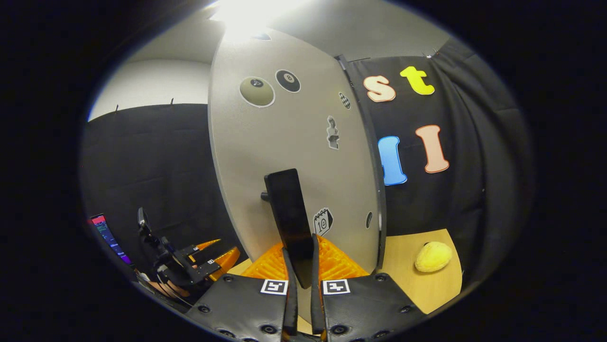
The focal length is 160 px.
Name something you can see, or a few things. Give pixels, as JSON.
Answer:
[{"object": "lit screen", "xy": [106, 235]}]

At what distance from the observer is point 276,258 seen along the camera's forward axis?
90 millimetres
